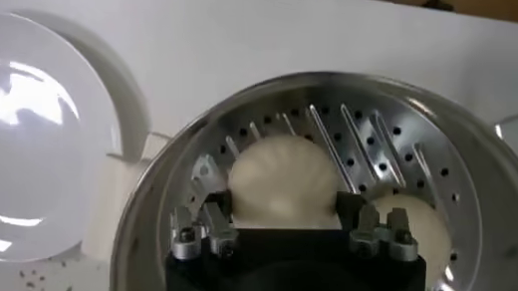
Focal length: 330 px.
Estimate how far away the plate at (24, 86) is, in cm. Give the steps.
Real size ≈ 30.8 cm
Edges: (33, 22), (33, 259)
Apparent size = 259 - 22 = 237 px
Distance from the camera = focal length · real size / apparent size = 330 · 30.8 / 237 = 42.9 cm
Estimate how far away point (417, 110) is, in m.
0.26
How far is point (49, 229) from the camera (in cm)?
43.6
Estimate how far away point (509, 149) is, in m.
0.20
